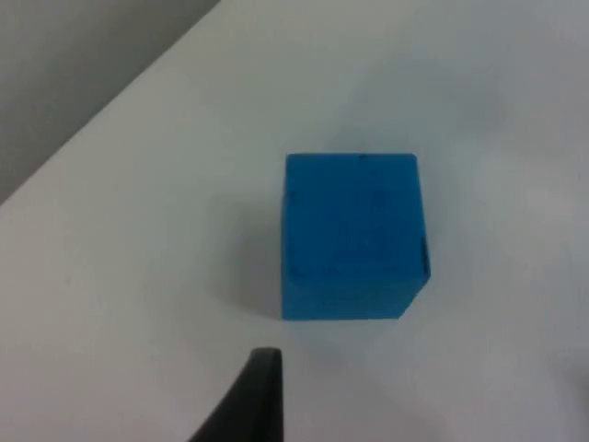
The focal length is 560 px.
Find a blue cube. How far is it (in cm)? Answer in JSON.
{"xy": [356, 260], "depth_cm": 19.5}
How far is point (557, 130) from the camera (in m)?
0.289
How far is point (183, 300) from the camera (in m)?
0.240
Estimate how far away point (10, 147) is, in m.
0.285
